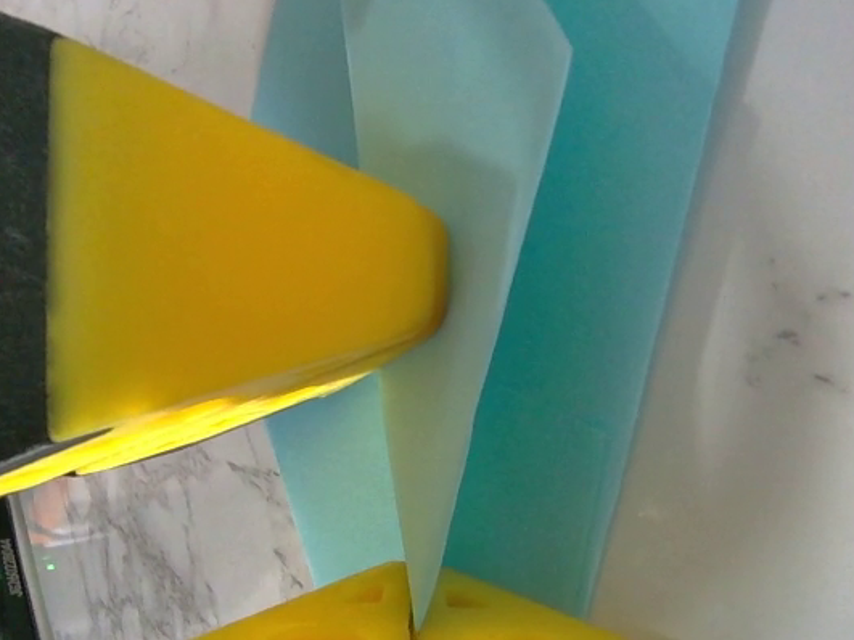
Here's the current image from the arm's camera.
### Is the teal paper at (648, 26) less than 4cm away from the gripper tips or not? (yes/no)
No

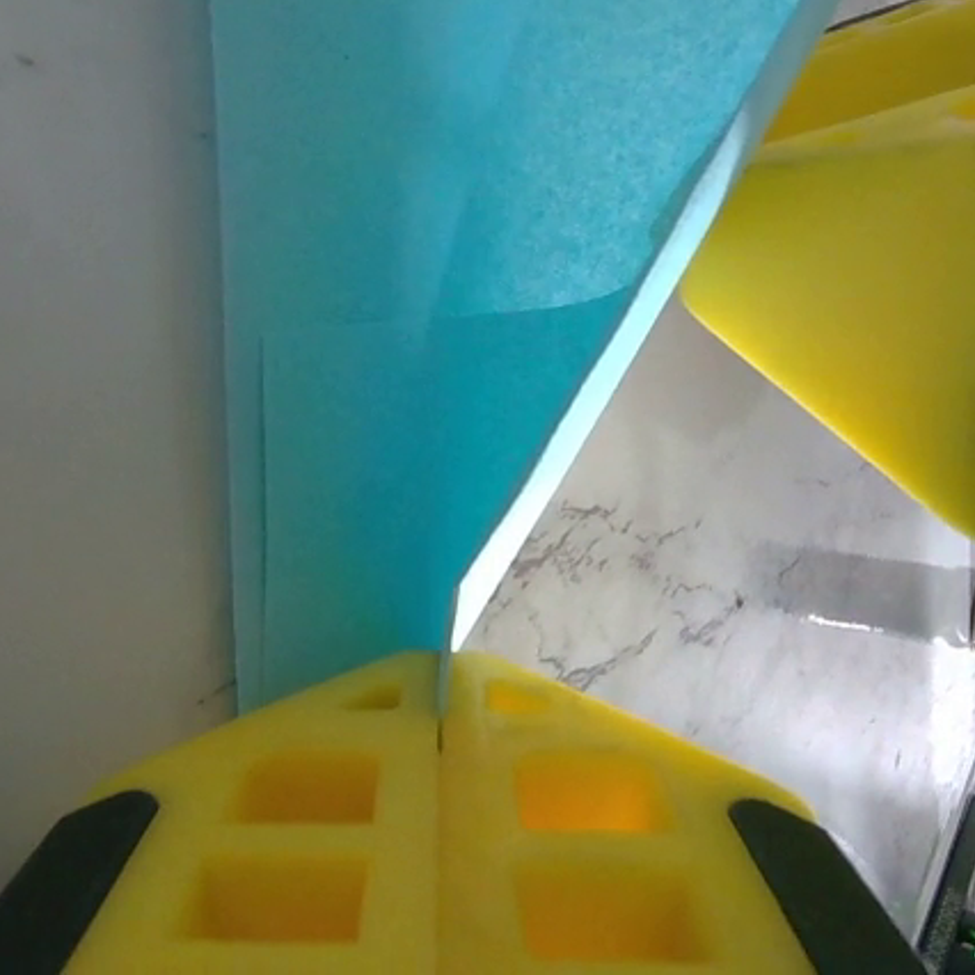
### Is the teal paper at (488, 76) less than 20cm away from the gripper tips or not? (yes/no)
Yes

